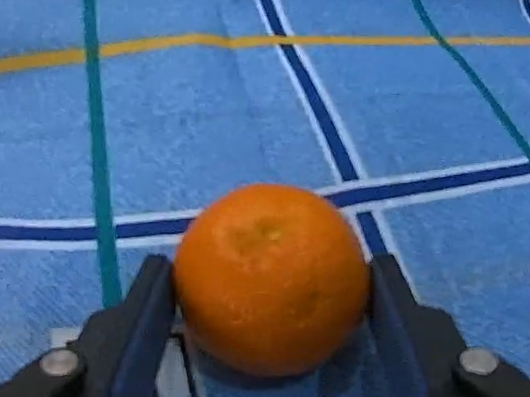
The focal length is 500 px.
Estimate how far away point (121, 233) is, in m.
0.140
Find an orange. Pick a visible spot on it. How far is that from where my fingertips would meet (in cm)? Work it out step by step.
Where the fingertips would meet: at (269, 272), depth ~ 13.1 cm
Orange: at (272, 278), depth ~ 10.1 cm
Forward = object depth - fingertip depth = 10.1 - 13.1 = -3.0 cm
Right of the fingertips ~ 0.1 cm
Down from the fingertips ~ -0.7 cm
Total distance = sqrt(forward**2 + right**2 + down**2) = sqrt((-3.0)**2 + 0.1**2 + (-0.7)**2) = 3.1 cm
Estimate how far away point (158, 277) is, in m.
0.106
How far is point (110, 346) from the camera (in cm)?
8.2
